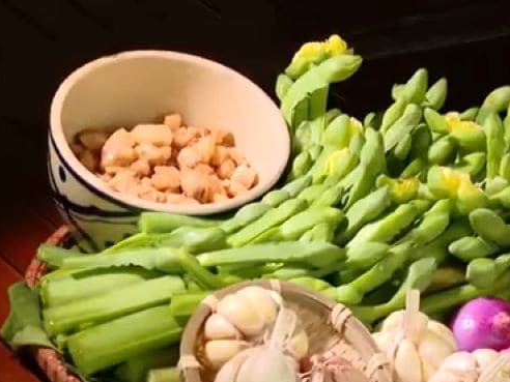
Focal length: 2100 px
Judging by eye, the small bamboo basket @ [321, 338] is 1.132 metres from the camera.
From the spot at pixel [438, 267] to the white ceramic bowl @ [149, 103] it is 0.213 metres.
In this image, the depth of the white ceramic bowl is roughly 1.275 metres.
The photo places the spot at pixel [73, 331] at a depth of 1.135 metres.
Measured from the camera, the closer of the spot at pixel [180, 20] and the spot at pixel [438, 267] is the spot at pixel [438, 267].
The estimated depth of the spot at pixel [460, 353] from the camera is 1.133 metres.
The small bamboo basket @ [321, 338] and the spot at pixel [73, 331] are 0.135 metres apart.
